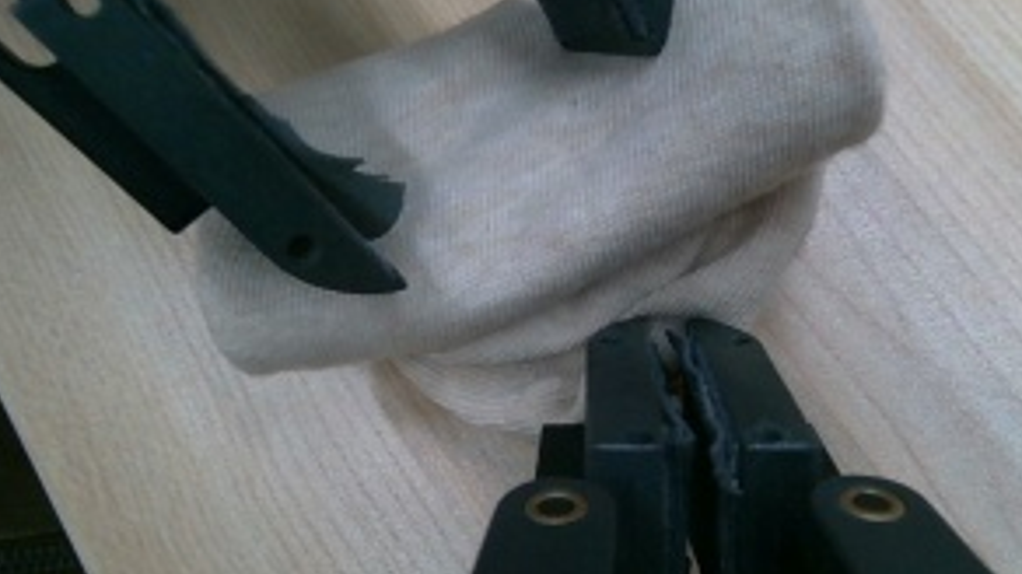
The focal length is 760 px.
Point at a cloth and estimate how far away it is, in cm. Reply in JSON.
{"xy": [610, 176], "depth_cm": 8.8}
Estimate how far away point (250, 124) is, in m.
0.070
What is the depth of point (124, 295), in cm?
12.5
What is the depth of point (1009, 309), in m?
0.113
